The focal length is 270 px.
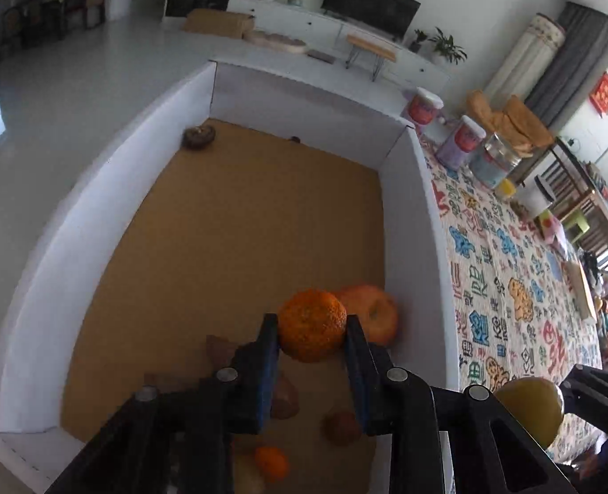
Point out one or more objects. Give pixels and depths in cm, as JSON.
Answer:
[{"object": "reddish apple", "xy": [377, 314], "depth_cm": 21.3}, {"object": "bumpy orange mandarin", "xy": [311, 325], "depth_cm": 10.1}, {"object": "dark fruit", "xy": [198, 137], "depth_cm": 31.4}, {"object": "white box", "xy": [406, 207], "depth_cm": 29.6}]

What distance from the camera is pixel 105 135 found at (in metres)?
1.030

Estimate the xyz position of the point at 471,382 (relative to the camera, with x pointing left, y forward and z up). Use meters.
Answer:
(-0.212, 0.268, -0.172)

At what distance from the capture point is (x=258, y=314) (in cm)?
24.3

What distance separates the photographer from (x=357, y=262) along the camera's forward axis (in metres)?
0.309

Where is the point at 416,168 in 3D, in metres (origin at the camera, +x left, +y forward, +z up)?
(-0.130, 0.290, 0.092)

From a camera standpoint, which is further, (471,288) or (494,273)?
(494,273)

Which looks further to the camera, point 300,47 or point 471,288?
point 300,47

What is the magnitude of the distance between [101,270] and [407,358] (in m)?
0.292

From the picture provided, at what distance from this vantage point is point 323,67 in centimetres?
201.1

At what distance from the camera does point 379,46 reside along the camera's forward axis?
2.038 meters

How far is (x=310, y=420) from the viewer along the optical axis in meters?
0.204

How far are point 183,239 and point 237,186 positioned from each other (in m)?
0.095

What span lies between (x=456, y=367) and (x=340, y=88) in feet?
6.952

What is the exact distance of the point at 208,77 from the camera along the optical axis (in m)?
0.303

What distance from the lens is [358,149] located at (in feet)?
1.274

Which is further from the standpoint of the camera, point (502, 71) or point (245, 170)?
point (502, 71)

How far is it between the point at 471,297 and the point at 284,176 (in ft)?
1.041
